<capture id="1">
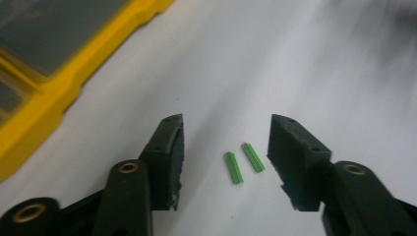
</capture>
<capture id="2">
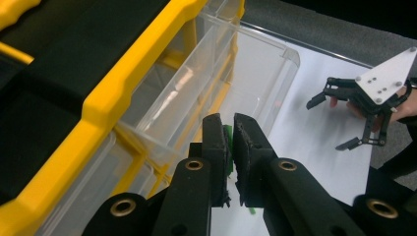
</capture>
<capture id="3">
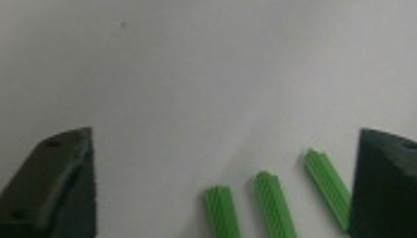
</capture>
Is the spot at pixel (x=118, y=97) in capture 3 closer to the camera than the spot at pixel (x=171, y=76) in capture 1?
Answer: yes
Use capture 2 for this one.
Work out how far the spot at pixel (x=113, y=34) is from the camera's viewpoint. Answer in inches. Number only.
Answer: 5.7
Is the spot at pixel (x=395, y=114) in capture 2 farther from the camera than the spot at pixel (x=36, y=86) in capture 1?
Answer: yes
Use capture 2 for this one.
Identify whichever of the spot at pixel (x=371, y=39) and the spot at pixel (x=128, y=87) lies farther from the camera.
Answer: spot at pixel (x=371, y=39)
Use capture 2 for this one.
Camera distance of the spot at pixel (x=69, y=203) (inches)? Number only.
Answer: 4.9
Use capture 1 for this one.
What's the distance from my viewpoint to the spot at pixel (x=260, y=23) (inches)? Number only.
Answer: 9.3
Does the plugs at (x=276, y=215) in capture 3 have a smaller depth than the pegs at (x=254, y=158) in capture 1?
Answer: yes
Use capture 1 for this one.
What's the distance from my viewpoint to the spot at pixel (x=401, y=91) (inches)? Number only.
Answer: 8.6
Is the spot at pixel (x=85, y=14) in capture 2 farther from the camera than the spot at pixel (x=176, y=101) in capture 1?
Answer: no
